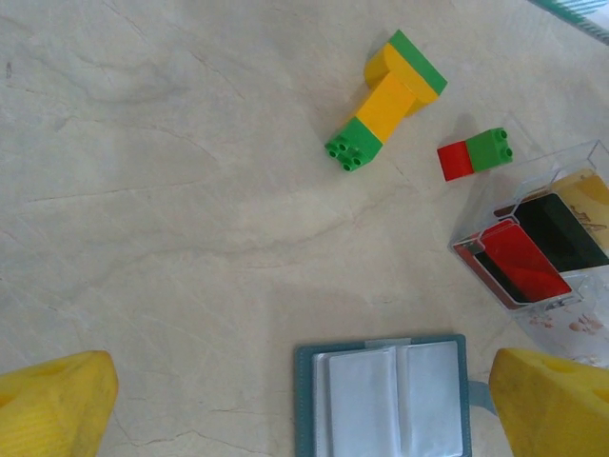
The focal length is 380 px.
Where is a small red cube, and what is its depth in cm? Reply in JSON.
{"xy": [456, 162], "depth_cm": 34.4}
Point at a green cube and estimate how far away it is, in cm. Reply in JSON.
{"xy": [490, 149], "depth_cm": 32.0}
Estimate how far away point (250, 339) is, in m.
0.26
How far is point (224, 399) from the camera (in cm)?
25.0
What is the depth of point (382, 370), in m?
0.29
